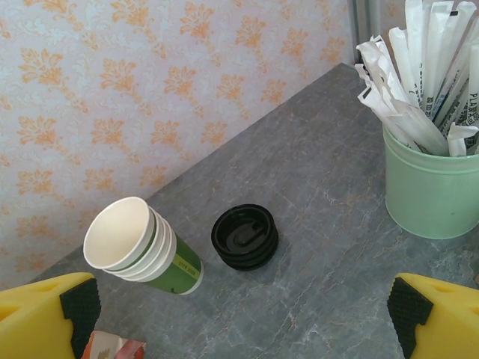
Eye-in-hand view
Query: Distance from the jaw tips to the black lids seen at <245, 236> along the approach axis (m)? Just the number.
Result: 0.266
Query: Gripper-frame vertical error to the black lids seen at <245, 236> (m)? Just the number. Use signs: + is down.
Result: 0.184
